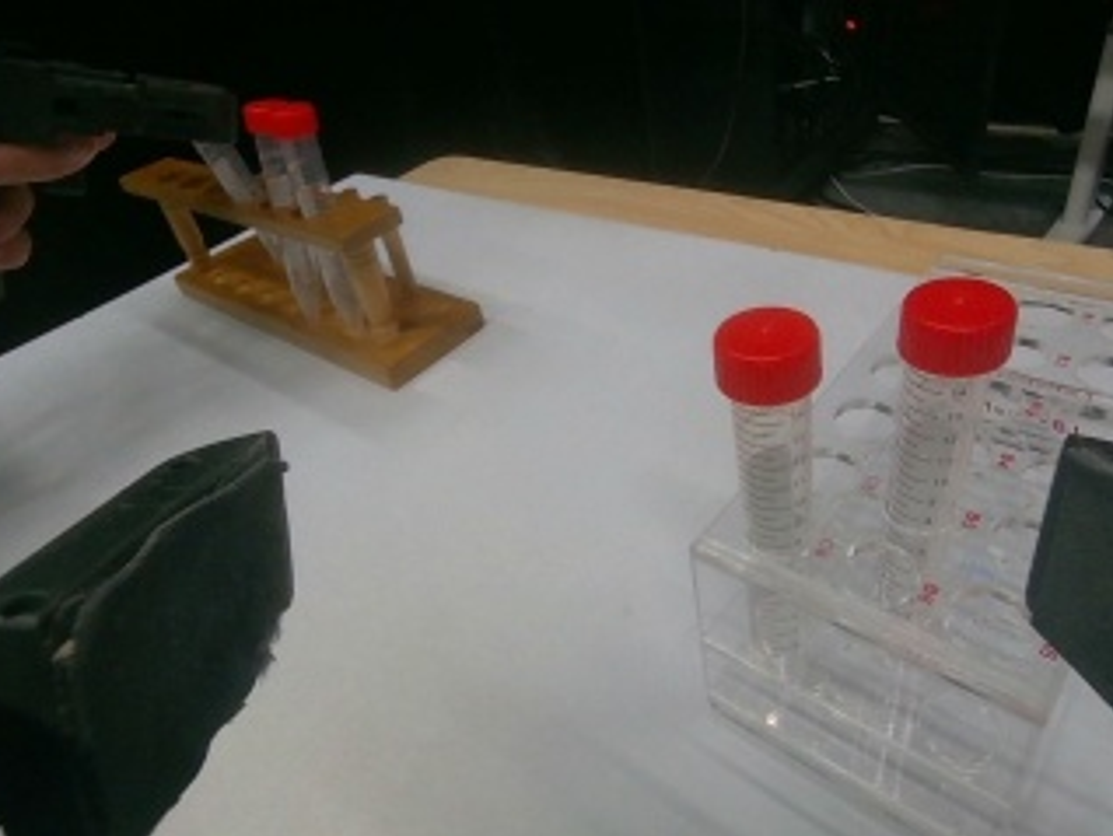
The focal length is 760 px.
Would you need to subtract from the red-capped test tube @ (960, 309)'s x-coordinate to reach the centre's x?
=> Yes
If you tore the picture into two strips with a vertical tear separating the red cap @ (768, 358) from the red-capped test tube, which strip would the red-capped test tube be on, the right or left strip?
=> Right
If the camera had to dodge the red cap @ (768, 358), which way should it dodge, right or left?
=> Left
